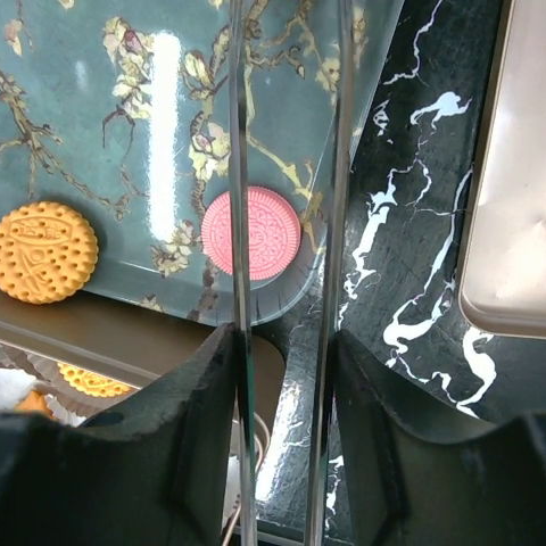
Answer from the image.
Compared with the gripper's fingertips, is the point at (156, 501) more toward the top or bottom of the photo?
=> bottom
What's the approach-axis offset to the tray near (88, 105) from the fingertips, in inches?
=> 3.9 in
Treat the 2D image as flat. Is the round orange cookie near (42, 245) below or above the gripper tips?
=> above
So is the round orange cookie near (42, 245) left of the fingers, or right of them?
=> left
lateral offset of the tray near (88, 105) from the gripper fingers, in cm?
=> left by 8.5 cm
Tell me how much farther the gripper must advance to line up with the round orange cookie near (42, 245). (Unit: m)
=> 0.060 m
